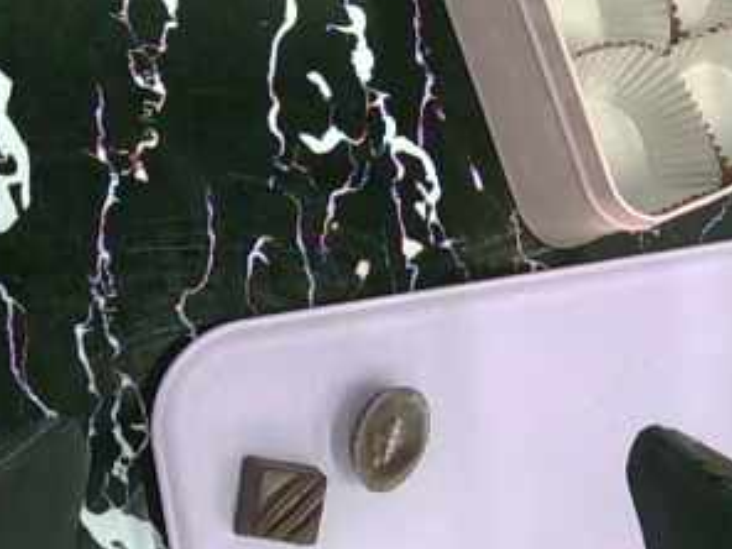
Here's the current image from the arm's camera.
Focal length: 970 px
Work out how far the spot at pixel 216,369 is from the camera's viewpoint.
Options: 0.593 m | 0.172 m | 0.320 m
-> 0.320 m
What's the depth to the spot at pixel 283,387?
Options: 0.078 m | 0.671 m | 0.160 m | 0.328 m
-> 0.328 m
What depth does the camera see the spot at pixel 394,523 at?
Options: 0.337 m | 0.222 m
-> 0.337 m
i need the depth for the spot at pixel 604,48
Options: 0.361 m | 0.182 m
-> 0.361 m
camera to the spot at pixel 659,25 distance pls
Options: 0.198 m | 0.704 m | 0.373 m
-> 0.373 m
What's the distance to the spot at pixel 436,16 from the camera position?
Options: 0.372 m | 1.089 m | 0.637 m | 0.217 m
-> 0.372 m
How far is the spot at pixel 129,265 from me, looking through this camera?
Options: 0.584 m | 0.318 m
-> 0.318 m
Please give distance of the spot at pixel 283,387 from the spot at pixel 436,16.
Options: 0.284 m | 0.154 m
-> 0.154 m
